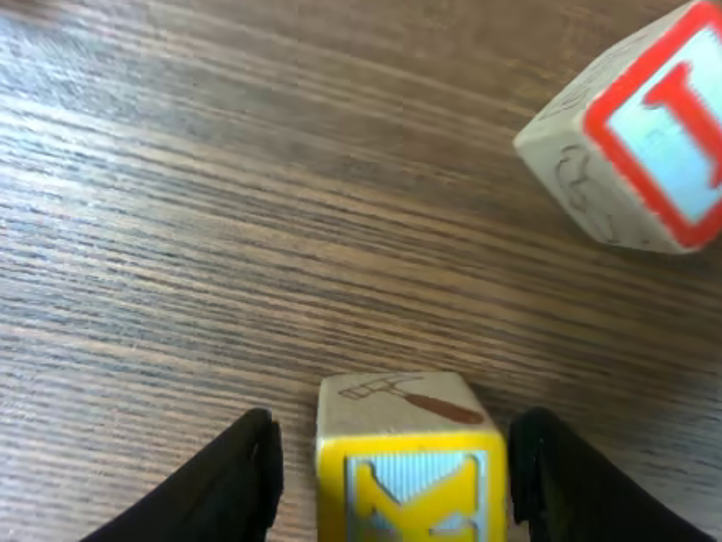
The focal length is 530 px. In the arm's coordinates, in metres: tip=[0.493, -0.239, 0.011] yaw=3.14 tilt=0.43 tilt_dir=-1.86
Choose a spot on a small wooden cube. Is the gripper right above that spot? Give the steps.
Small wooden cube: at (411, 457)
Where the gripper would land: (399, 436)
Offset right in the image ~ 0.001 m
Offset up in the image ~ 0.003 m
Image right, in the arm's axes = (cos(yaw), sin(yaw)) = (cos(3.14), sin(3.14)) = (-1.000, 0.002)
Image up, in the arm's axes = (-sin(yaw), cos(yaw)) = (-0.002, -1.000)
Move = offset right * image right + offset up * image up = 0.001 * (-1.000, 0.002) + 0.003 * (-0.002, -1.000) = (-0.001, -0.003) m
Target = tip + move = (0.493, -0.239) + (-0.001, -0.003) = (0.492, -0.242) m
Distance to move = sqrt((-0.001)**2 + (-0.003)**2) = 0.003 m
Lined up (within 0.02 m)? 0.003 < 0.02, so yes
